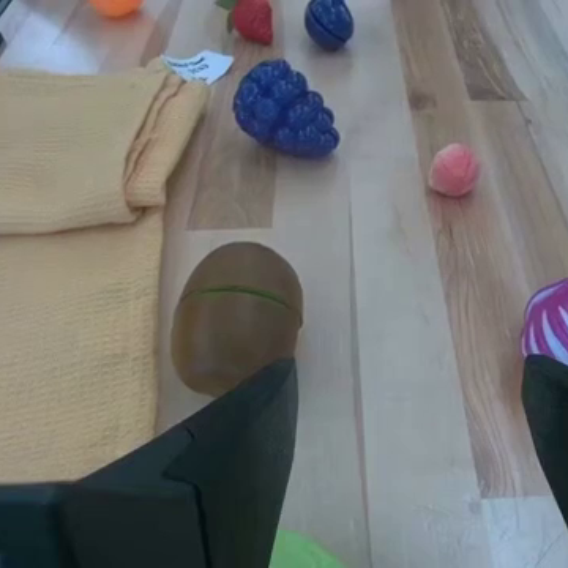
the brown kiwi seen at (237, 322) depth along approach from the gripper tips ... 3 in
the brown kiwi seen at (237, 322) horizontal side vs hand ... left
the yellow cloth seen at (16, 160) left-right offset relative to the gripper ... 8 in to the left
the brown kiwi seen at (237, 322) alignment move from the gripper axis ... 2 in to the left / 1 in down
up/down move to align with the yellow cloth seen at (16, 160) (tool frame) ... 1 in up
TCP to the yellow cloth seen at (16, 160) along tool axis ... 7 in
